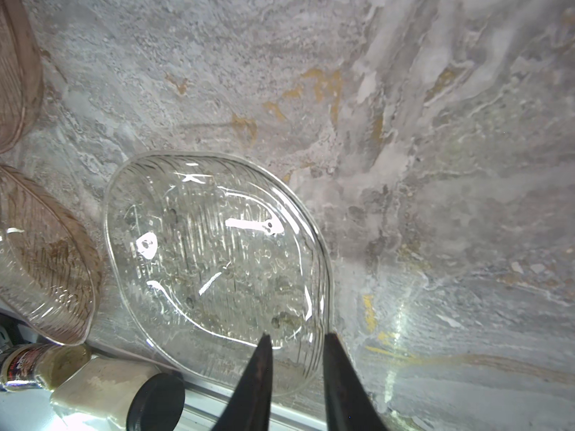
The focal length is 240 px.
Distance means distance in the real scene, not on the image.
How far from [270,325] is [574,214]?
0.517 feet

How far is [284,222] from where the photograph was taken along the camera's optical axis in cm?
13.3

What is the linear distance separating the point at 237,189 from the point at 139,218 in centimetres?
8.2

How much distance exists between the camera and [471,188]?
0.099 meters

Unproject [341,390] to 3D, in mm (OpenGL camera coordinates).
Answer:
(15, -44, -66)

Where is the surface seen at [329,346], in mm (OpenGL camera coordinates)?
(15, -42, -85)

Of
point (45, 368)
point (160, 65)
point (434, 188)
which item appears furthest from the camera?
point (45, 368)

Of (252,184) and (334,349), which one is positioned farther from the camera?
(252,184)

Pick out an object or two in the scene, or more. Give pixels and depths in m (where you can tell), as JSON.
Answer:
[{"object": "grey-white marbled table", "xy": [473, 168], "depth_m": 0.096}, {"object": "clear rounded-square glass-look plate", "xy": [211, 253]}]

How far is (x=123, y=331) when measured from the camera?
225 mm

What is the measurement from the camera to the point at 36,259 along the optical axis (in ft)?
0.748

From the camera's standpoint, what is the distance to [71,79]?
151mm

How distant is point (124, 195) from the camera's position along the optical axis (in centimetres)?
16.8

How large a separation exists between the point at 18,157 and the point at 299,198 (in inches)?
8.84

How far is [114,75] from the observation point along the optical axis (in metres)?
0.140

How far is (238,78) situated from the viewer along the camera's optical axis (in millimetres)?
116

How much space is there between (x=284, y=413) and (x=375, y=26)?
0.237 m

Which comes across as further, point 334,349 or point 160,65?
point 160,65
